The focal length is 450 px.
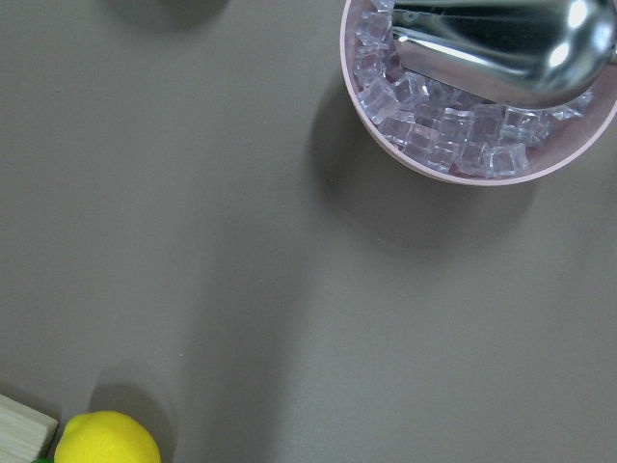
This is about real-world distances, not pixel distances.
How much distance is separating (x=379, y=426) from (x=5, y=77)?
467 mm

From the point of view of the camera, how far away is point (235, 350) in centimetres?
39.5

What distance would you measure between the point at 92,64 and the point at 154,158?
0.108 metres

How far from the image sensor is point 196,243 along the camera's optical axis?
0.401 meters

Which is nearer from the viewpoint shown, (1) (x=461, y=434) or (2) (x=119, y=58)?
(1) (x=461, y=434)

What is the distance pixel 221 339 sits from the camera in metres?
0.395

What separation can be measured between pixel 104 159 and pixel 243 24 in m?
0.178

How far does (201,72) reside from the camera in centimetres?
41.0

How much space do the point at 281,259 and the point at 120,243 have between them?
5.76 inches

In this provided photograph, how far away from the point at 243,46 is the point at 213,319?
250mm

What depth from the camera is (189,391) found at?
1.290ft

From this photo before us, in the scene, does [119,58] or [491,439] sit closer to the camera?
[491,439]

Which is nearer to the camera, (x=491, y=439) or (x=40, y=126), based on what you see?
(x=491, y=439)

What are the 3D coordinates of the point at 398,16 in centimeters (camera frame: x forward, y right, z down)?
(32.5, 6.5, -15.6)

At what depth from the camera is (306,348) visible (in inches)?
15.48

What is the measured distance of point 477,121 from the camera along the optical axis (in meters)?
0.344

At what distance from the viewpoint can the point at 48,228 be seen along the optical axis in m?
0.405

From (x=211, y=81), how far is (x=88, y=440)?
315 millimetres

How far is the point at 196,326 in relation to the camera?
39.7 centimetres

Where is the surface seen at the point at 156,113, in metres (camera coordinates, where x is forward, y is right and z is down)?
(0.408, -0.140, -0.107)

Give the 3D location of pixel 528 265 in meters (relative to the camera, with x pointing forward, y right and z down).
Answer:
(0.393, 0.193, 0.031)
